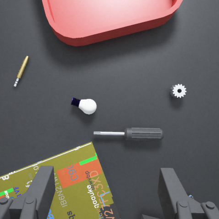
- Need depth of the book at x=72, y=187 from the camera. (in millimeters) Reply in plain English.
- 328 mm, roughly.
- How far is the bulb at x=85, y=105 from me, looking through this camera? (in millimeters) Reply in plain English.
- 337 mm, roughly.
- Can you estimate how far the screwdriver at x=137, y=133 is from the gear at x=179, y=90? (in millimeters) Reply in plain English.
- I get 90 mm.
- Can you measure the plug at x=22, y=70 to the bulb at x=85, y=105? (in millimeters) Reply in plain English.
- The distance is about 108 mm.
- In three-dimensional space, how far apart are the surface at x=131, y=71 and the book at x=72, y=187? (in millimeters) Reply in plain English.
- Roughly 188 mm in a straight line.
- please estimate depth for the surface at x=177, y=154
(in millimeters) Reply in plain English.
- I'd estimate 363 mm.
